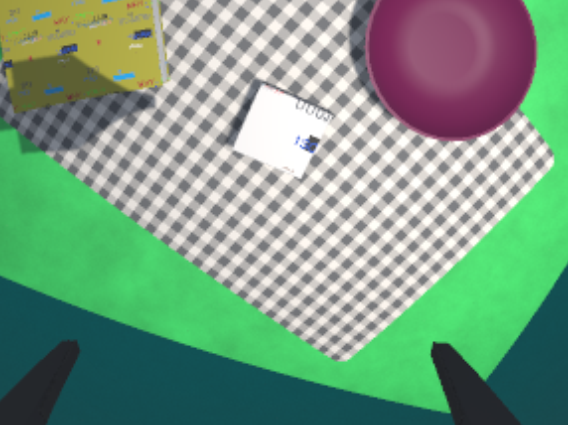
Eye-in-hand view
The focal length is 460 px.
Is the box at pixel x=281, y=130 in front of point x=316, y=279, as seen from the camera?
yes

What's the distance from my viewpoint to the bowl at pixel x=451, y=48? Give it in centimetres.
39.4 centimetres

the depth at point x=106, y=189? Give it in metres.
0.444 metres

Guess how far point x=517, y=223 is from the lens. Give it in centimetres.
47.2 centimetres

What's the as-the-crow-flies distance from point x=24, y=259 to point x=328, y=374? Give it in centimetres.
38.9 centimetres

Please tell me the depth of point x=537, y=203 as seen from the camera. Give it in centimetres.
46.4 centimetres

